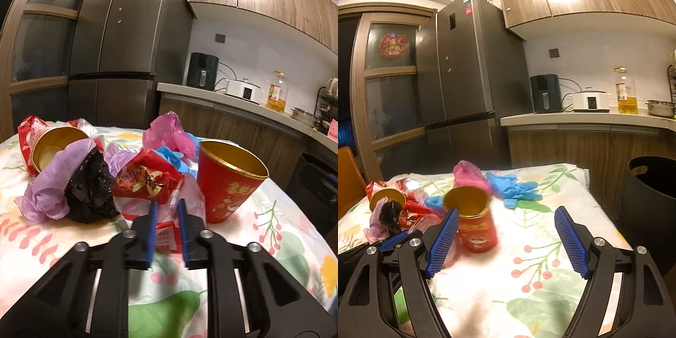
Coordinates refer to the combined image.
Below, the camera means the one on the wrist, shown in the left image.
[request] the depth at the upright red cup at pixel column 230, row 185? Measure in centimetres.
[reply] Maybe 13.7 centimetres.
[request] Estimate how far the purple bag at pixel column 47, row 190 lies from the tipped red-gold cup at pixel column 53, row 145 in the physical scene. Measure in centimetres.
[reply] I'd say 6.2 centimetres.
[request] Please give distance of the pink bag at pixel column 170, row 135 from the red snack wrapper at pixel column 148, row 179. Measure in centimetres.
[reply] 14.4 centimetres
